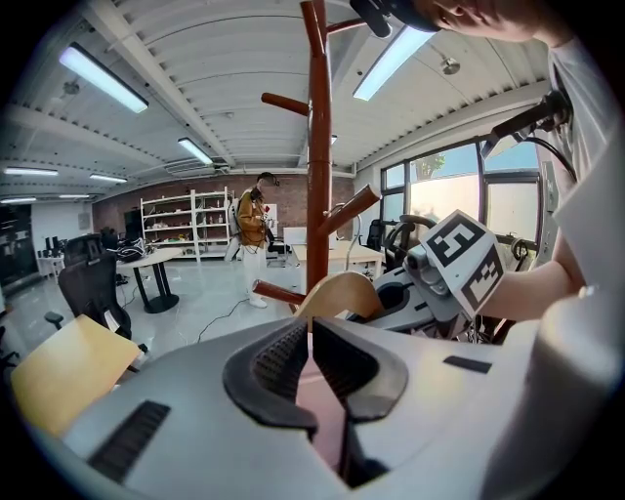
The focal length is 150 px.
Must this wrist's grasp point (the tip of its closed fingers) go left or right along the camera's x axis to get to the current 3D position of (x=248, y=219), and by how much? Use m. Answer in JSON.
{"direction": "left", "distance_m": 0.698}

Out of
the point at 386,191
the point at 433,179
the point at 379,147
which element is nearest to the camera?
the point at 433,179

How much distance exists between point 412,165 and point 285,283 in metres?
4.081

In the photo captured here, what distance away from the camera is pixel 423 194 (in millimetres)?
2909

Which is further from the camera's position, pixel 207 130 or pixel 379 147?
pixel 379 147

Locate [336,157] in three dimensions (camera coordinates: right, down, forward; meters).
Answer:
(0.744, -2.855, 4.167)

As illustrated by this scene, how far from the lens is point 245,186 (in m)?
4.172

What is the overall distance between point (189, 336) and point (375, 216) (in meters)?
4.888

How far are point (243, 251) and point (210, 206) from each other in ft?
11.295

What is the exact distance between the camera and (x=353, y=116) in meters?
2.077

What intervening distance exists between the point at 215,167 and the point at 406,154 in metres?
5.193

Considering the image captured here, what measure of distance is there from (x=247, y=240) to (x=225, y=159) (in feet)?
10.996

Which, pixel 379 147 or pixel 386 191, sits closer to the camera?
pixel 379 147

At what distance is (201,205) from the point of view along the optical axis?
3757mm

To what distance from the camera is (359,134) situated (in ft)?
8.834

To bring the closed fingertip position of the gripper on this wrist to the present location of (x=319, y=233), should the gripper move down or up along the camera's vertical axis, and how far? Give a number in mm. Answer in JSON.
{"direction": "up", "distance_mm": 73}

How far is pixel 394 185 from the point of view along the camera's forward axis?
12.365ft

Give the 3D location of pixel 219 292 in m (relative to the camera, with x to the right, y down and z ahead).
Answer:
(-1.566, 0.737, 2.185)

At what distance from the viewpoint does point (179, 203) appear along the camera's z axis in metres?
3.534

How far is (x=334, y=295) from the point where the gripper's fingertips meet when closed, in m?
0.046

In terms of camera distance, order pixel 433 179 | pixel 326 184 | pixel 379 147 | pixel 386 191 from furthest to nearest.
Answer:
pixel 386 191
pixel 379 147
pixel 433 179
pixel 326 184

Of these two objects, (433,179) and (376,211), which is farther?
(376,211)

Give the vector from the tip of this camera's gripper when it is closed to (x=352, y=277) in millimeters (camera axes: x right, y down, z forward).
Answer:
(35, -21, 47)

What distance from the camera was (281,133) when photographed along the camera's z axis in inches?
105.02

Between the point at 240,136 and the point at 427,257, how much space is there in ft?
12.682

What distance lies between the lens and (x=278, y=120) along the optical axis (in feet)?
7.212

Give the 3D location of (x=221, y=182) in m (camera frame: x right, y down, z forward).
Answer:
(-2.850, -2.080, 3.948)
